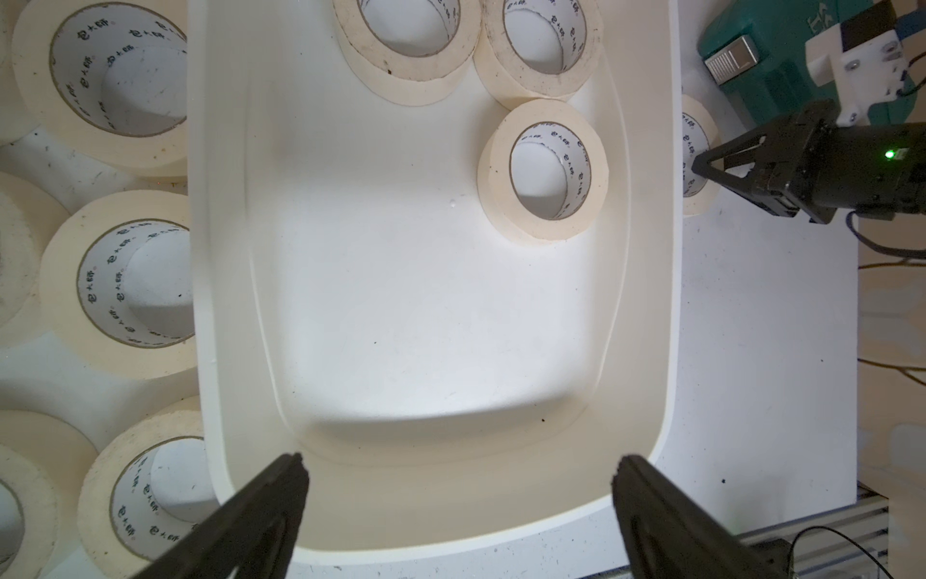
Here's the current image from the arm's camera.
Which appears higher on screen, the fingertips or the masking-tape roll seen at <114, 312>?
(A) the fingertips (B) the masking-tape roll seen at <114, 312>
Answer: (B) the masking-tape roll seen at <114, 312>
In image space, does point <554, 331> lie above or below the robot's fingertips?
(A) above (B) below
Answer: (A) above
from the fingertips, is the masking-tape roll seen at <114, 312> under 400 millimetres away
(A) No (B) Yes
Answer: (B) Yes
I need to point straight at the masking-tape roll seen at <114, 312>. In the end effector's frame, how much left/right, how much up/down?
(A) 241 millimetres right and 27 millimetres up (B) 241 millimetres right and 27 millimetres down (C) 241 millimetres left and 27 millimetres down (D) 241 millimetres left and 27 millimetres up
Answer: (C) 241 millimetres left and 27 millimetres down
